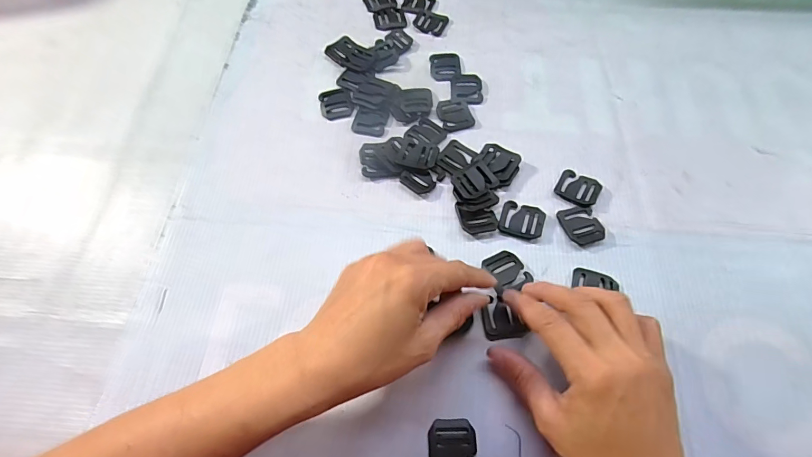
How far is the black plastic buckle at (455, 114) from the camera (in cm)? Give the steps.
Edges: (437, 116), (473, 116)
Physical size ≈ 3.4 cm
Size in pixels = 473 − 437 = 36 px
Focal length ≈ 410 px
Depth = focal length × physical size / size in pixels = 410 × 3.4 / 36 = 38.7 cm
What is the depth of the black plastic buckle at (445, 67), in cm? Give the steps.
Edges: (429, 67), (461, 67)
Physical size ≈ 3.2 cm
Size in pixels = 461 − 429 = 32 px
Depth = focal length × physical size / size in pixels = 410 × 3.2 / 32 = 41.0 cm
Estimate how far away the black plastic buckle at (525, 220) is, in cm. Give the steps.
Edges: (500, 215), (543, 226)
Physical size ≈ 3.7 cm
Size in pixels = √((543 − 500)² + (226 − 215)²) = 44 px
Depth = focal length × physical size / size in pixels = 410 × 3.7 / 44 = 34.5 cm
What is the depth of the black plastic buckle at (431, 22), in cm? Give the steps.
Edges: (414, 19), (446, 28)
Physical size ≈ 3.7 cm
Size in pixels = √((446 − 414)² + (28 − 19)²) = 33 px
Depth = focal length × physical size / size in pixels = 410 × 3.7 / 33 = 46.0 cm
